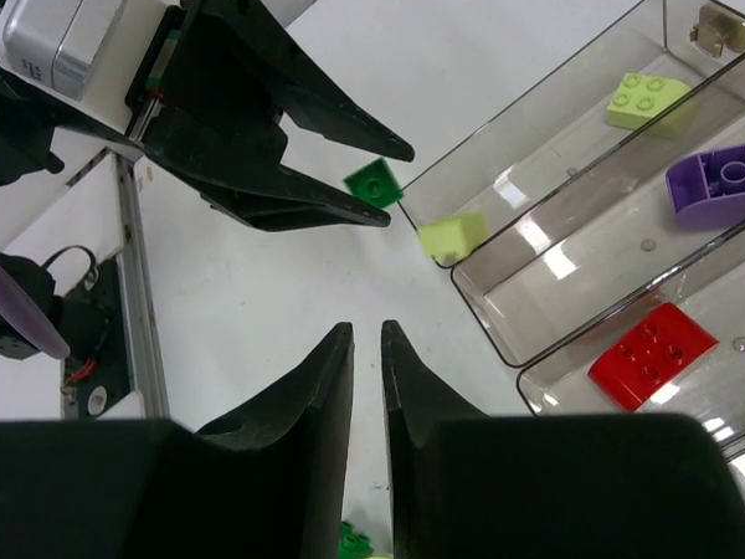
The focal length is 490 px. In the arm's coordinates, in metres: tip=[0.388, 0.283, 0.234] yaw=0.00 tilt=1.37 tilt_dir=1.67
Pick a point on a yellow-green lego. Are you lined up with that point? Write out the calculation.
Yellow-green lego: pixel (452, 236)
Spot straight below the gripper: (522, 430)
Offset right in the image ≈ -0.008 m
Offset up in the image ≈ 0.101 m
Image right, in the arm's axes = (cos(yaw), sin(yaw)) = (cos(0.00), sin(0.00)) = (1.000, 0.000)
Image up, in the arm's axes = (-sin(yaw), cos(yaw)) = (0.000, 1.000)
Move = offset right * image right + offset up * image up = -0.008 * (1.000, 0.000) + 0.101 * (0.000, 1.000) = (-0.008, 0.101) m
Target = tip + move = (0.388, 0.283) + (-0.008, 0.101) = (0.380, 0.384) m
Length of the move = sqrt((-0.008)^2 + 0.101^2) = 0.101 m
Lined up (within 0.02 m)? 0.101 >= 0.02, so no
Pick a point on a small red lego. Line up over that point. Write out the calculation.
Small red lego: pixel (668, 339)
Spot straight below the gripper: (522, 430)
Offset right in the image ≈ 0.092 m
Offset up in the image ≈ 0.032 m
Image right, in the arm's axes = (cos(yaw), sin(yaw)) = (cos(0.00), sin(0.00)) = (1.000, 0.000)
Image up, in the arm's axes = (-sin(yaw), cos(yaw)) = (0.000, 1.000)
Move = offset right * image right + offset up * image up = 0.092 * (1.000, 0.000) + 0.032 * (0.000, 1.000) = (0.092, 0.032) m
Target = tip + move = (0.388, 0.283) + (0.092, 0.032) = (0.480, 0.315) m
Length of the move = sqrt(0.092^2 + 0.032^2) = 0.097 m
Lined up before the move (within 0.02 m)? 0.097 >= 0.02, so no
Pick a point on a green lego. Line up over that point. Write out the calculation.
Green lego: pixel (375, 184)
Spot straight below the gripper: (522, 430)
Offset right in the image ≈ -0.032 m
Offset up in the image ≈ 0.111 m
Image right, in the arm's axes = (cos(yaw), sin(yaw)) = (cos(0.00), sin(0.00)) = (1.000, 0.000)
Image up, in the arm's axes = (-sin(yaw), cos(yaw)) = (0.000, 1.000)
Move = offset right * image right + offset up * image up = -0.032 * (1.000, 0.000) + 0.111 * (0.000, 1.000) = (-0.032, 0.111) m
Target = tip + move = (0.388, 0.283) + (-0.032, 0.111) = (0.356, 0.394) m
Length of the move = sqrt((-0.032)^2 + 0.111^2) = 0.116 m
Lined up before the move (within 0.02 m)? 0.116 >= 0.02, so no
